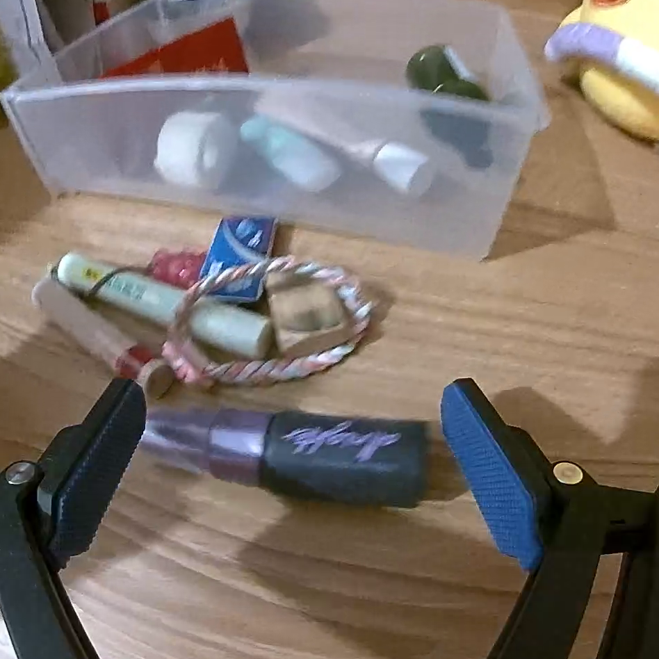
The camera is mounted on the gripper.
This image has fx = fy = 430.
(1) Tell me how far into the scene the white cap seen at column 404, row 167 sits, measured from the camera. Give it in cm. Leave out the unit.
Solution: 15.1
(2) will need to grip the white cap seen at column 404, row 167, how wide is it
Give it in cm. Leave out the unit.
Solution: 2.4
